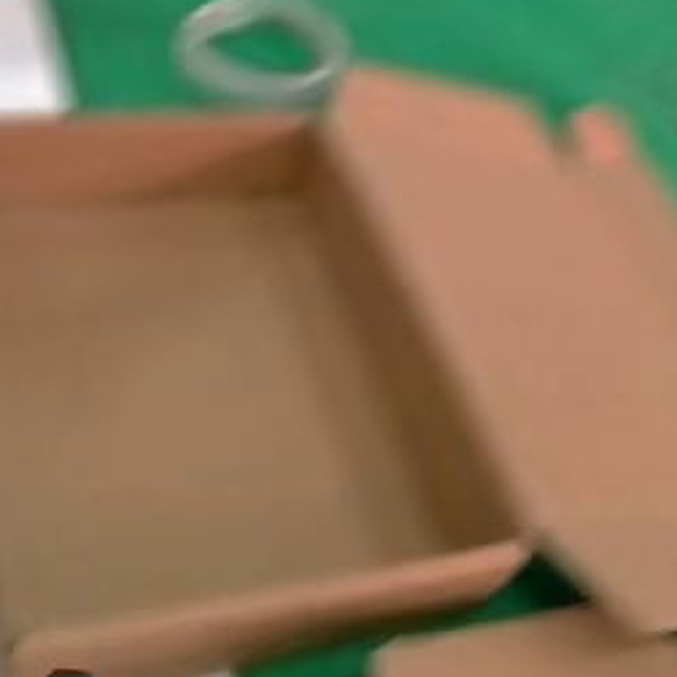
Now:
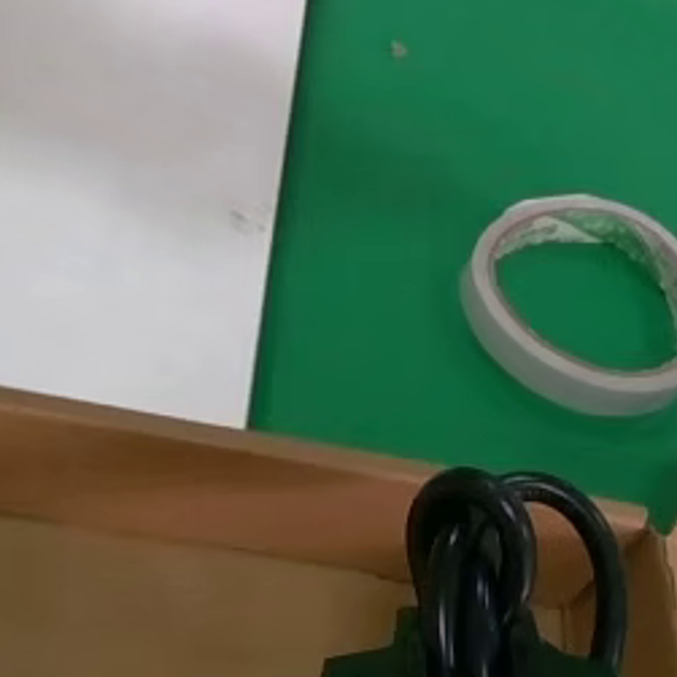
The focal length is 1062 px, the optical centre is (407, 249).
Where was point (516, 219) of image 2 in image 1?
[203, 16]
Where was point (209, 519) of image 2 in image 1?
[82, 177]
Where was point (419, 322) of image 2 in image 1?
[165, 83]
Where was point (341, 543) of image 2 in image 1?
[159, 177]
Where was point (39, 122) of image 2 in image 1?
out of view
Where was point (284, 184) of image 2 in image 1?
[53, 30]
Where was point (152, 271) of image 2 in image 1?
out of view
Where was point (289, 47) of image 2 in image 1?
out of view
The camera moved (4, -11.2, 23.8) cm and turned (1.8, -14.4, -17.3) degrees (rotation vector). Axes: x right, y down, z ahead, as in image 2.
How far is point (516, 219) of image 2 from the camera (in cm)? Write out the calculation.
Same point in image 1: (203, 16)
Lens distortion: small
Without the rotation = (203, 16) rotated by (-1.8, 14.4, 17.3) degrees = (541, 43)
Parallax in y = 43 - 219 = -176 px
Pixels from centre = 43 - 249 = -206 px
Depth = (focal length * move down - pixels from centre * move ahead) / parallax = (1062 * (-11.2) - (-206) * 23.8) / (-176) = (-11894.4 - (-4902.8)) / (-176) = -6991.6 / (-176) = 39.7 cm
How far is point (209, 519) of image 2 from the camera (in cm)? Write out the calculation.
Same point in image 1: (82, 177)
Lens distortion: small
Without the rotation = (82, 177) rotated by (-1.8, 14.4, 17.3) degrees = (384, 162)
Parallax in y = 162 - 519 = -357 px
Pixels from centre = 162 - 249 = -87 px
Depth = (focal length * move down - pixels from centre * move ahead) / parallax = (1062 * (-11.2) - (-87) * 23.8) / (-357) = (-11894.4 - (-2070.6)) / (-357) = -9823.8 / (-357) = 27.5 cm
